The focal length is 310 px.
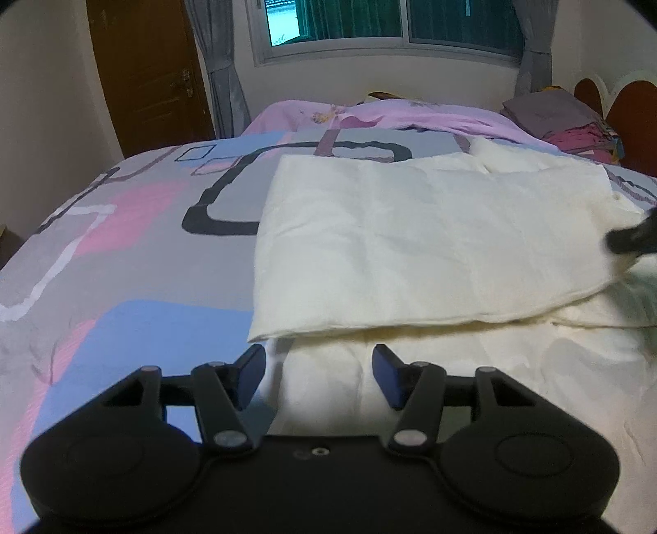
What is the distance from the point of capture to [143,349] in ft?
0.635

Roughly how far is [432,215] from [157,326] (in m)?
0.218

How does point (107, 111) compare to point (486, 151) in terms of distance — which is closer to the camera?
point (486, 151)

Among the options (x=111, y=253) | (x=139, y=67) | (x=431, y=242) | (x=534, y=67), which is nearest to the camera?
(x=431, y=242)

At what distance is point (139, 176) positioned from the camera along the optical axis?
45.1 cm

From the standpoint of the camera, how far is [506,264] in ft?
0.552

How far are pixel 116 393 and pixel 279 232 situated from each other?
0.137 meters

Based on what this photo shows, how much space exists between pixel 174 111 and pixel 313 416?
2068 millimetres

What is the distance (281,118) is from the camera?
36.61 inches

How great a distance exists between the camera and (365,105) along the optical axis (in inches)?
28.63

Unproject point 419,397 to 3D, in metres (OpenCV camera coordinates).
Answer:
(0.028, 0.033, 0.079)

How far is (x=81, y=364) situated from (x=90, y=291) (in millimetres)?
90

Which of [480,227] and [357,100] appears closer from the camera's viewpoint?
[480,227]

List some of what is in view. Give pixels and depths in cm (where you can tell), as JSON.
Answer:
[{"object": "brown door", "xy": [151, 69], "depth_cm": 136.4}, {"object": "pink quilt", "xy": [390, 115], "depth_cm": 61.3}, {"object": "large cream-white garment", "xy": [431, 238], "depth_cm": 18.4}, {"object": "curtained window", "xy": [390, 24]}, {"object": "patterned bed cover", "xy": [122, 255], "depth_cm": 28.2}]

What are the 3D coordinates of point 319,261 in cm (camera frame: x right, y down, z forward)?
(-0.2, -1.0, 17.1)

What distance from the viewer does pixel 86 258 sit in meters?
0.285

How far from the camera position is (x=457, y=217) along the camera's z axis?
196 mm

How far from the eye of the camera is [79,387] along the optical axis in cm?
16.7
